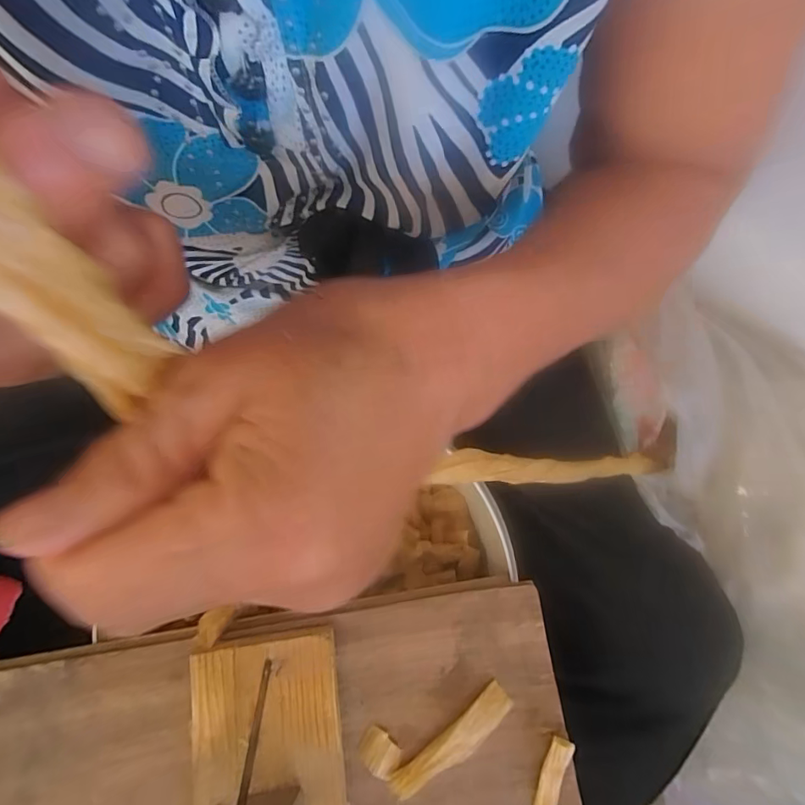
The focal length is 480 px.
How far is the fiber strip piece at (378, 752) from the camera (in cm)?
30.3
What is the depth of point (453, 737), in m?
0.30
